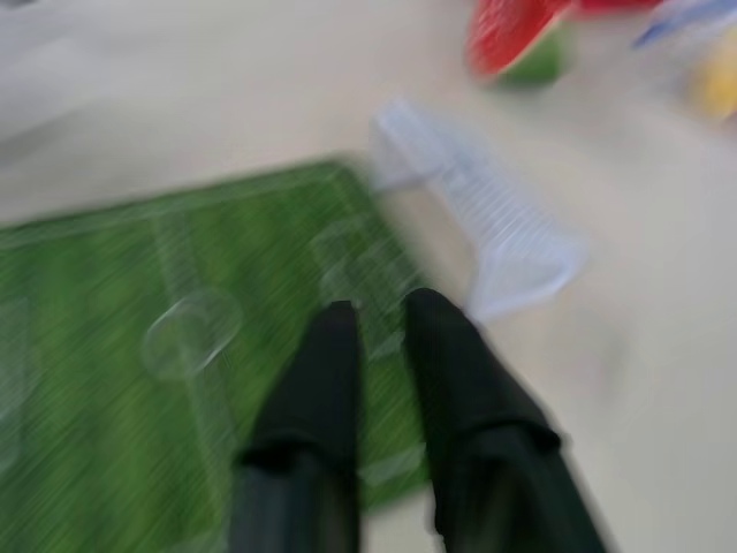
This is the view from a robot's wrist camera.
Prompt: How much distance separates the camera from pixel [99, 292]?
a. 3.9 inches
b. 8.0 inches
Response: b.

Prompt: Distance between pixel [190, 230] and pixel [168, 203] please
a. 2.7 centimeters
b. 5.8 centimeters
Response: a.

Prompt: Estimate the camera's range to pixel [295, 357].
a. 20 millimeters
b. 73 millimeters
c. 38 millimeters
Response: b.

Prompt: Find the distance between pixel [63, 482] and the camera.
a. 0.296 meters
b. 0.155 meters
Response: b.

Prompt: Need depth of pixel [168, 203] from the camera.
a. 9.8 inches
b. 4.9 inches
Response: a.

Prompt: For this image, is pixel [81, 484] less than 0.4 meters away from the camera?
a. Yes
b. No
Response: a.

